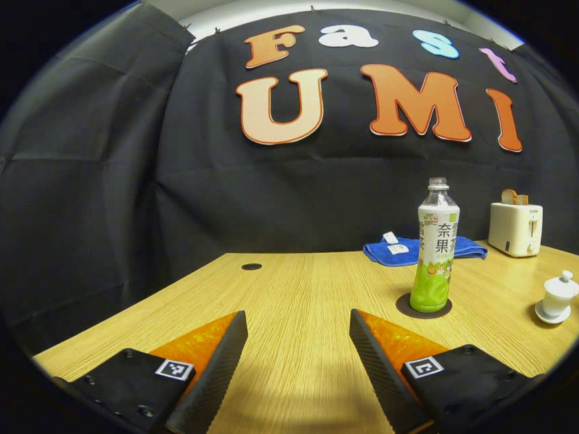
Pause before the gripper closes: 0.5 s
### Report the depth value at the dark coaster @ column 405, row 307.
278 mm

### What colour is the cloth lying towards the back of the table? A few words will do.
Bright blue

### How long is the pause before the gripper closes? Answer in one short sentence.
The pause before the gripper closes is 0.5 s.

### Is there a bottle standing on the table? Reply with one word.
Yes

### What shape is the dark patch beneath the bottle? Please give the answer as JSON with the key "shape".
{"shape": "round"}

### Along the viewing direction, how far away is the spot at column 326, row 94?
581 mm

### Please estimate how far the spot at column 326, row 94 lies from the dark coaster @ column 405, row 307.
689 mm

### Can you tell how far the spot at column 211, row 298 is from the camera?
353 mm

